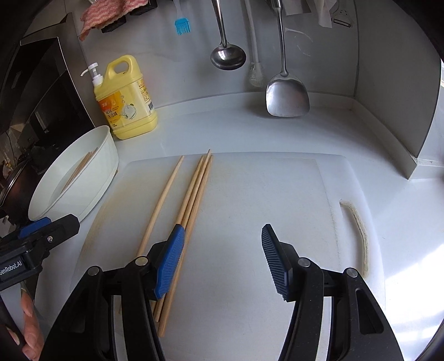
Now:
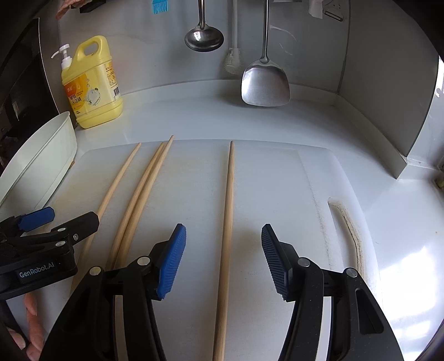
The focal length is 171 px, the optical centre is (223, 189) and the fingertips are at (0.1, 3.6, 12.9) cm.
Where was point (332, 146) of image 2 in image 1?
[347, 152]
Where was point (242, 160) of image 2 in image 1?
[264, 169]
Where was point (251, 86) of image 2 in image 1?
[274, 99]
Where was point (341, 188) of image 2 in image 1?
[352, 190]
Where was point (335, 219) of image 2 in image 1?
[348, 221]
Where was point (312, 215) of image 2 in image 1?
[327, 216]
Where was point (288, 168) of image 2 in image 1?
[307, 176]
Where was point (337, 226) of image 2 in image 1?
[349, 227]
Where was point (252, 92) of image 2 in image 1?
[276, 104]
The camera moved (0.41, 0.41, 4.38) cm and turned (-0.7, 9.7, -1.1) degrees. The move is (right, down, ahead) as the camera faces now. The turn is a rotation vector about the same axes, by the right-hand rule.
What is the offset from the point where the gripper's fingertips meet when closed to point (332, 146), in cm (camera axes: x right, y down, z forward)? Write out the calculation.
In image 1: (347, 152)
Lens distortion: too large to triangulate
Depth by eye ≈ 22.1 cm
Right of the camera ≈ 16.9 cm
Down from the camera ≈ -6.6 cm
Offset = (right, down, depth) - fingertips = (16.9, -6.6, 22.1) - (0.1, 3.6, 12.9) = (16.8, -10.2, 9.2) cm
Between the fingers? no
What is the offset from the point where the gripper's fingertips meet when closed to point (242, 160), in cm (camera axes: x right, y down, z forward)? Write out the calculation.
In image 1: (264, 169)
Lens distortion: small
Corrected for the turn = (264, 169) rotated by (0.7, -9.7, 1.1) degrees = (235, 168)
Parallax in y = 168 - 160 = 8 px, too small to triangulate
Depth by eye ≈ 18.3 cm
Right of the camera = (x - centre x) * depth / focal length = (242 - 223) * 18.3 / 171 = 2.0 cm
Down from the camera = (y - centre y) * depth / focal length = (160 - 189) * 18.3 / 171 = -3.1 cm
Offset = (right, down, depth) - fingertips = (2.0, -3.1, 18.3) - (0.1, 3.6, 12.9) = (1.9, -6.7, 5.4) cm
Between the fingers? no
